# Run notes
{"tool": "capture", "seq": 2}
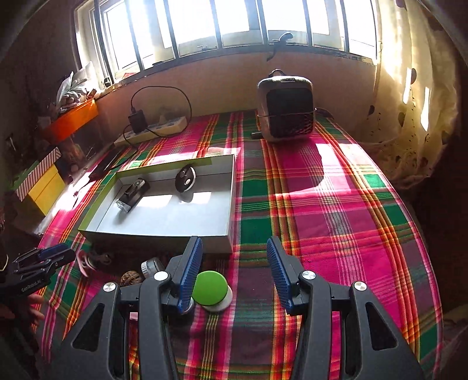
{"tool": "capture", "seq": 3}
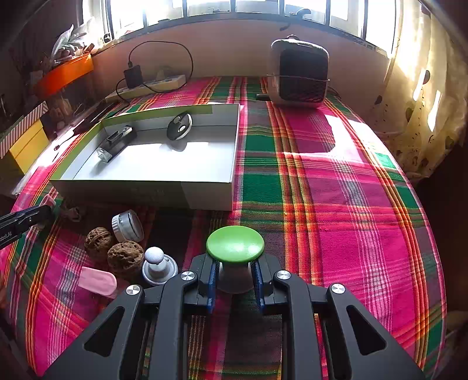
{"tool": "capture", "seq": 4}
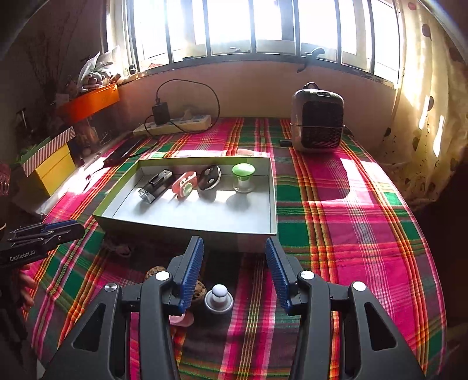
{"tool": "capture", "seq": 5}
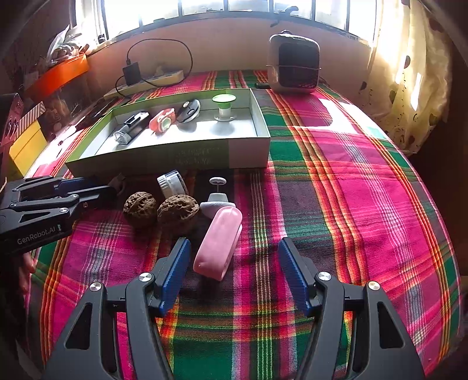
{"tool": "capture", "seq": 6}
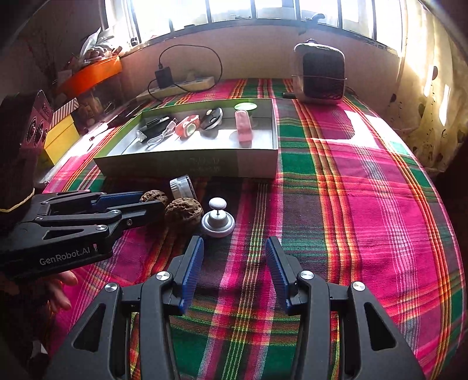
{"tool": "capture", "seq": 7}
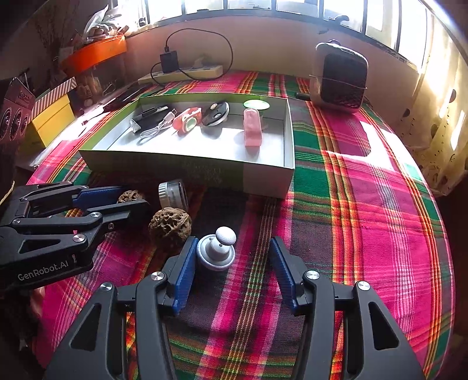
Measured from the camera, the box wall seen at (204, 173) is 14.6 cm away.
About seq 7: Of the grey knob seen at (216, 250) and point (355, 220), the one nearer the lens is the grey knob seen at (216, 250).
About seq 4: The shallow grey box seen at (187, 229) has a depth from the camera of 17.6 cm.
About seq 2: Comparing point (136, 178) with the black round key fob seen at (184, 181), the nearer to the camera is the black round key fob seen at (184, 181).
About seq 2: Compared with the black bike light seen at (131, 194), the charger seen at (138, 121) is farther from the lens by 20.9 cm.
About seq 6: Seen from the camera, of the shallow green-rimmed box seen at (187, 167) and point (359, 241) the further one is the shallow green-rimmed box seen at (187, 167).
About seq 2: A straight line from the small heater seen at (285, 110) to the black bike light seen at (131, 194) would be 31.2 cm long.
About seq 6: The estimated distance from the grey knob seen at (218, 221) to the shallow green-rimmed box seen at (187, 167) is 8.0 cm.
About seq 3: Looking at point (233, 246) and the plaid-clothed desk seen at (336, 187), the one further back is the plaid-clothed desk seen at (336, 187).
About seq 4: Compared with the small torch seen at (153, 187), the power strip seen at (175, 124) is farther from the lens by 22.5 cm.
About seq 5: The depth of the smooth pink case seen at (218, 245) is 10.5 cm.
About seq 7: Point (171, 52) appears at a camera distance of 37.1 cm.
